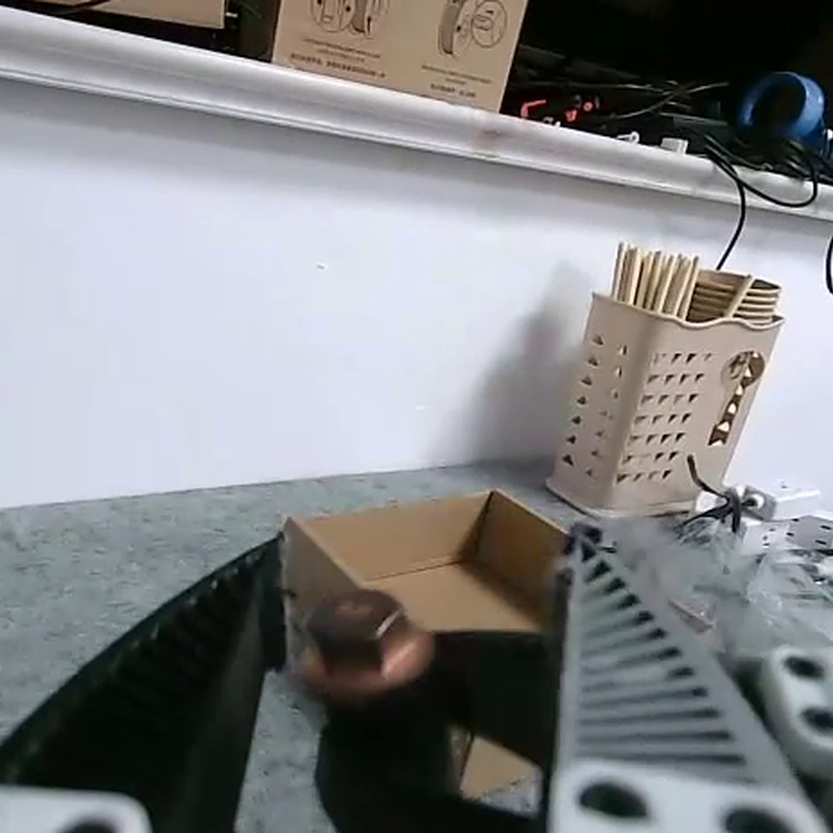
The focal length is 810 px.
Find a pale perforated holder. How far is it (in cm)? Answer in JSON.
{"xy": [663, 390], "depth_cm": 54.4}
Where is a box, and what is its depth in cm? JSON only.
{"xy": [440, 49], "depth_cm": 53.5}
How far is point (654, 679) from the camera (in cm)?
9.5
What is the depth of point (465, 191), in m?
0.554
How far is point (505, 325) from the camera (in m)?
0.619
